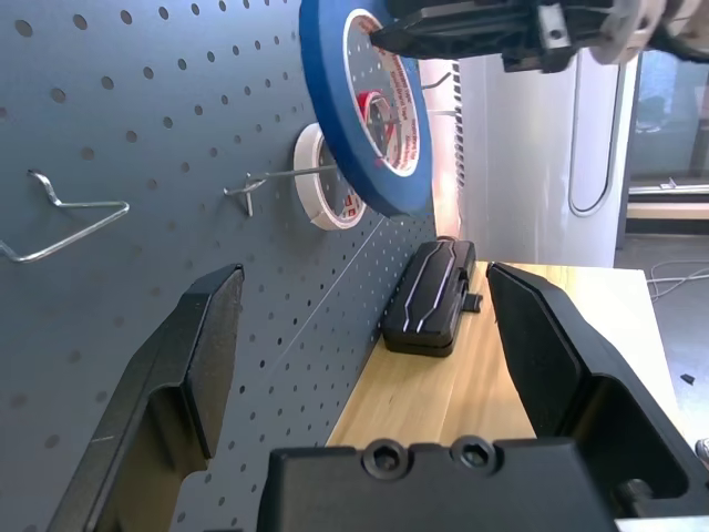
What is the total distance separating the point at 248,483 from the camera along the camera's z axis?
31.0cm

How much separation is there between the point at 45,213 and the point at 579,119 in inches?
47.74

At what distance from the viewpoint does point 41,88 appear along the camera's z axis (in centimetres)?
17.5

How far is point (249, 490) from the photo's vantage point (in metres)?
0.311

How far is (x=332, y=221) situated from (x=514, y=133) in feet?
3.070

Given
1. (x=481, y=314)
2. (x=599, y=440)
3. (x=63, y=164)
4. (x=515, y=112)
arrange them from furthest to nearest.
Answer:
(x=515, y=112) → (x=481, y=314) → (x=63, y=164) → (x=599, y=440)

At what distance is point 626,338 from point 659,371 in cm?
6.2

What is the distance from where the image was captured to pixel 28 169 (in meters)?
0.170

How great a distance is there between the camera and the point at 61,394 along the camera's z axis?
18.4 cm

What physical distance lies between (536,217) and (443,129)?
1.230 ft

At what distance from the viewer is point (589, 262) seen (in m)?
1.333

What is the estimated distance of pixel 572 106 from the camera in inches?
42.83

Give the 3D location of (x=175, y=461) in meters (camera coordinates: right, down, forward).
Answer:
(-0.035, 0.038, 0.085)

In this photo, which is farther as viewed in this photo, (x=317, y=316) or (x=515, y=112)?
(x=515, y=112)

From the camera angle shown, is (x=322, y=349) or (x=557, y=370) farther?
(x=322, y=349)

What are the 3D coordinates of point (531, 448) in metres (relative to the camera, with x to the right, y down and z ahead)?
(0.026, 0.026, 0.064)

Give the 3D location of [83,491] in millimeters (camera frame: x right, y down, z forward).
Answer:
(-38, 31, 61)

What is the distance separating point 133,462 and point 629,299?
0.670m

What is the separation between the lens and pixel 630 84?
1127mm

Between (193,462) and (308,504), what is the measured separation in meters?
0.046

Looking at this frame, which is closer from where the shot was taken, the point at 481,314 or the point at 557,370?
the point at 557,370

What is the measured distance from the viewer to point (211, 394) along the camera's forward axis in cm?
9.4

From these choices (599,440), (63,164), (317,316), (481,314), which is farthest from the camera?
(481,314)
